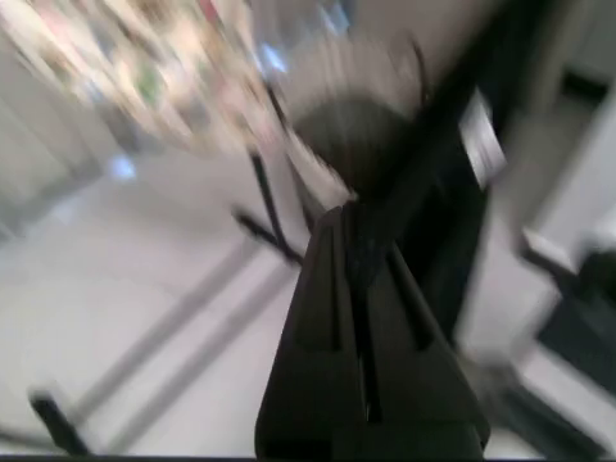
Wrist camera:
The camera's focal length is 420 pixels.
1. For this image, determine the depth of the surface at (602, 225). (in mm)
It's about 902 mm away.
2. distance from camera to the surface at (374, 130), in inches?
I'd say 47.7 in.
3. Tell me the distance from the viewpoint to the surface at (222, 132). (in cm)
Looks like 66.6 cm.
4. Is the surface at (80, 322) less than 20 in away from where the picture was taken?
No.
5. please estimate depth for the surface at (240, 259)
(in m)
About 1.229 m from the camera.
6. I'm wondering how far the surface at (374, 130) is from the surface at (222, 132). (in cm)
Looks like 65.2 cm.
